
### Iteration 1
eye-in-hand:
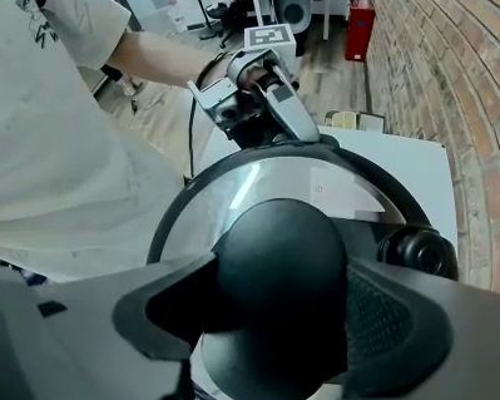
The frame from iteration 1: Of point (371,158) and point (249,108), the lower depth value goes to point (249,108).
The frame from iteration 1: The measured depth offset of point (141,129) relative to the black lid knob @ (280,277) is one thousand six hundred nineteen millimetres.

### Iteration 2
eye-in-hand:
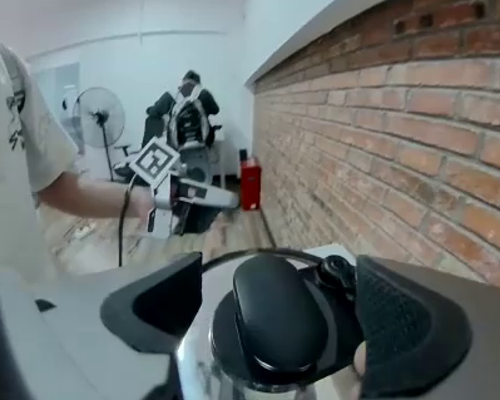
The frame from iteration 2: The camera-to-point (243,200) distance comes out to two thousand one hundred eleven millimetres.
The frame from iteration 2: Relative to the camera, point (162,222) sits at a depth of three hundred twelve millimetres.
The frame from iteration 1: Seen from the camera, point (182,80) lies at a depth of two hundred sixty-four millimetres.
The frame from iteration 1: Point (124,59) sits two hundred fifty-eight millimetres from the camera.
